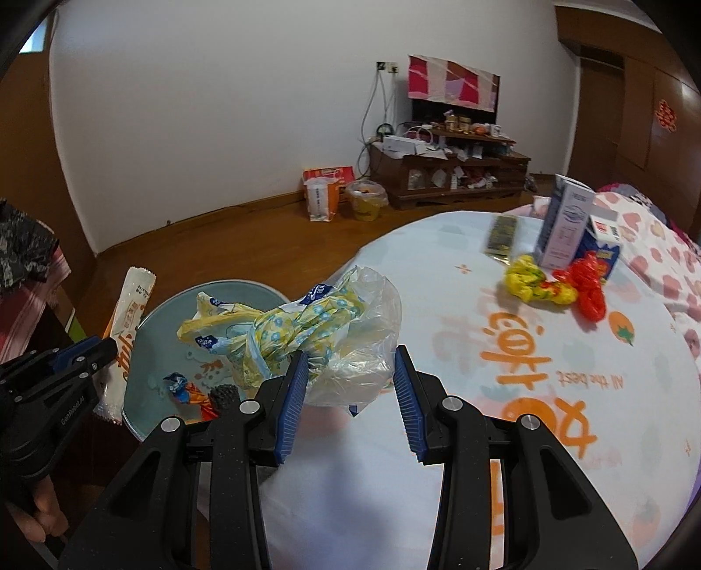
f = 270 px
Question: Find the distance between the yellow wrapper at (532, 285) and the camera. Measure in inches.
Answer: Looks like 9.9 inches.

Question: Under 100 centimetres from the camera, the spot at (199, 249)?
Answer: no

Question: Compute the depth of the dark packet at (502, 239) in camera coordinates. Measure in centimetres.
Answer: That's 34.1 centimetres.

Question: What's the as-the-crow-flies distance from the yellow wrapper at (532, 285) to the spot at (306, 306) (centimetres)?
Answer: Close to 25.8 centimetres.

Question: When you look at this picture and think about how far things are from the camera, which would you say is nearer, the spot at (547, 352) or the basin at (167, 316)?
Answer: Looks like the spot at (547, 352).

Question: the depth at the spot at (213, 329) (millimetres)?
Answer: About 151 millimetres.

